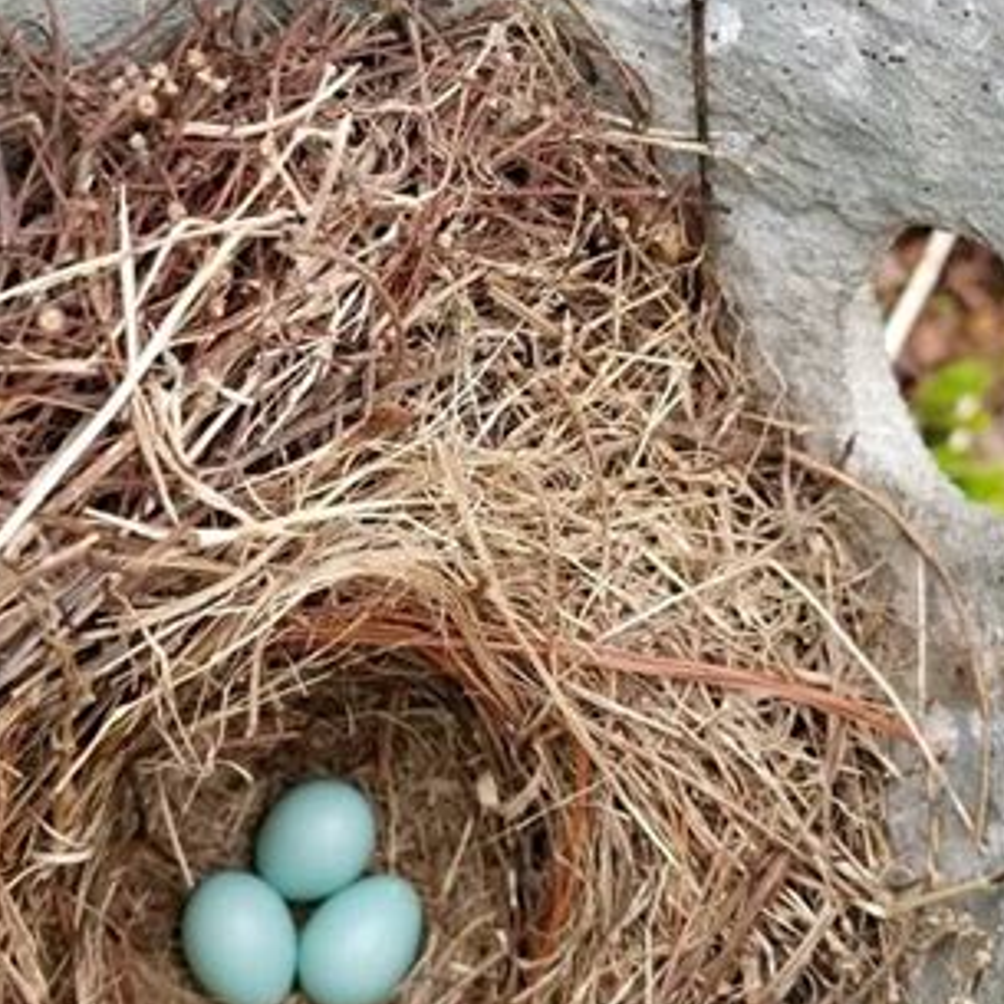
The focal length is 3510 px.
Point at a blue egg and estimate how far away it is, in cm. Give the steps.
Location: (360, 946)
Endpoints: (317, 1002), (406, 883)
Size in pixels = √((406 - 317)² + (1002 - 883)²) = 149 px
Physical size ≈ 2.1 cm
Depth = focal length × physical size / size in pixels = 3510 × 2.1 / 149 = 49.5 cm
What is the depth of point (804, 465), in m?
0.50
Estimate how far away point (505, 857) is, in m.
0.51
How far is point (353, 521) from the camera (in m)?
0.48
